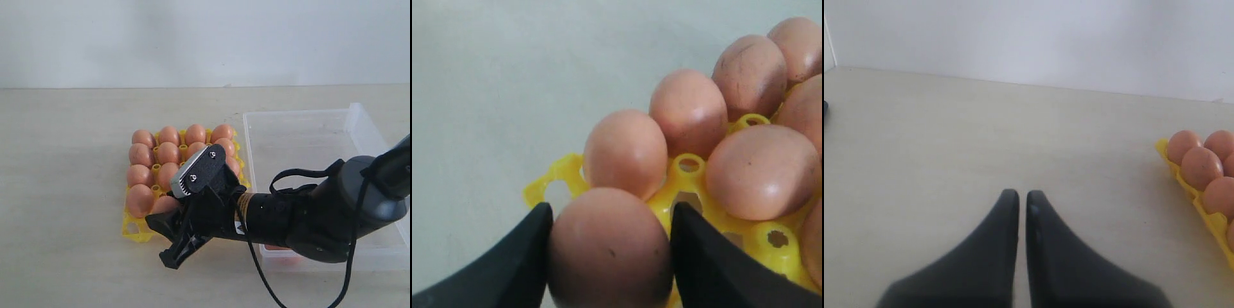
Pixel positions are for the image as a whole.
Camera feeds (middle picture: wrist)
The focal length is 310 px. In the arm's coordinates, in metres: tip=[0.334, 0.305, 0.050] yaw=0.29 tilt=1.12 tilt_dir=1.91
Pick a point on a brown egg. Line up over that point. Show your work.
Brown egg: at (609, 251)
Going straight down, the gripper lands at: (614, 224)
Offset right in the picture ≈ 0.000 m
Offset up in the picture ≈ -0.020 m
Picture right, in the arm's axes = (cos(yaw), sin(yaw)) = (cos(0.29), sin(0.29)) = (0.958, 0.286)
Picture up, in the arm's axes = (-sin(yaw), cos(yaw)) = (-0.286, 0.958)
Move = offset right · picture right + offset up · picture up = 0.000 · (0.958, 0.286) + (-0.020) · (-0.286, 0.958) = (0.006, -0.019) m
Target = tip + move = (0.334, 0.305) + (0.006, -0.019) = (0.340, 0.286) m
Length of the move = √(0.006² + (-0.019)²) = 0.01992 m
Lined up before moving (within 0.02 m)? 0.01992 < 0.02, so yes
